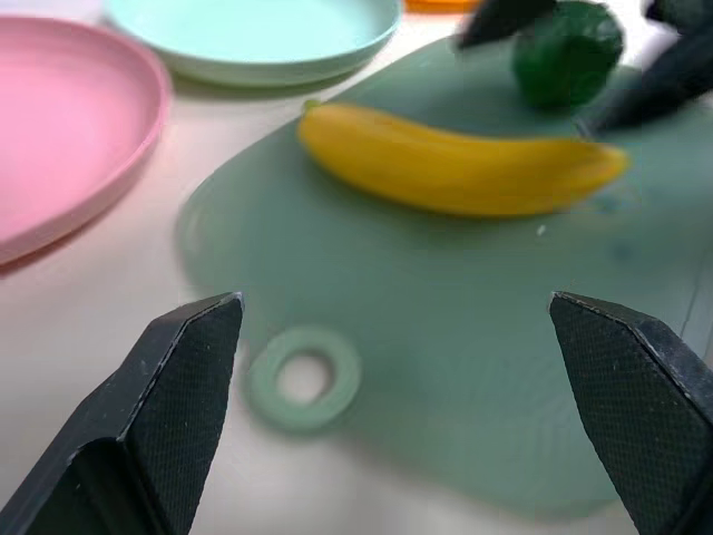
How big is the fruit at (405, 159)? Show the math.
Physical size ≈ 13.0 cm
Endpoints: (303, 144), (595, 189)
Size in the image = √((595 − 303)² + (189 − 144)²) = 295 px
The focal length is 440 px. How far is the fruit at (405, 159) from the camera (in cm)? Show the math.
Depth = focal length × physical size / size in the image = 440 × 13.0 / 295 = 19.4 cm
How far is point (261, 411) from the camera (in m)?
0.14
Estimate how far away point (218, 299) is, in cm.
9.2
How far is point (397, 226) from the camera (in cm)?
19.4
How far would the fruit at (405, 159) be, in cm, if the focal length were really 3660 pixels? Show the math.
Depth = focal length × physical size / size in the image = 3660 × 13.0 / 295 = 161.3 cm
